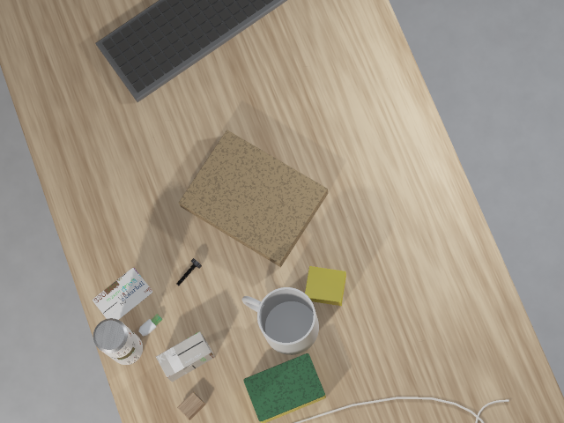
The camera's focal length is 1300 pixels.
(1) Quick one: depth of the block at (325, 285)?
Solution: 206 cm
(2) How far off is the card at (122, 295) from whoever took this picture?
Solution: 212 cm
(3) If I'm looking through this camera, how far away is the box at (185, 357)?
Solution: 203 cm
